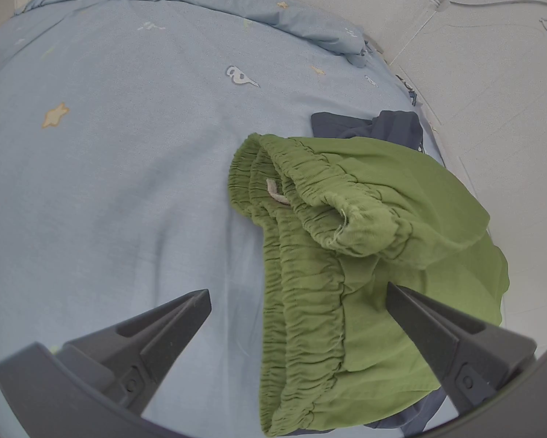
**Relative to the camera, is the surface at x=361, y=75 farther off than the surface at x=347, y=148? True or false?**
True.

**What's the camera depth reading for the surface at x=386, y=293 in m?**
0.092 metres.

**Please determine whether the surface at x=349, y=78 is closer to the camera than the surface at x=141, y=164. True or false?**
False.

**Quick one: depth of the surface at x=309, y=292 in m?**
0.089 metres.

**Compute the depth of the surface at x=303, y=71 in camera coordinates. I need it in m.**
0.284 metres.

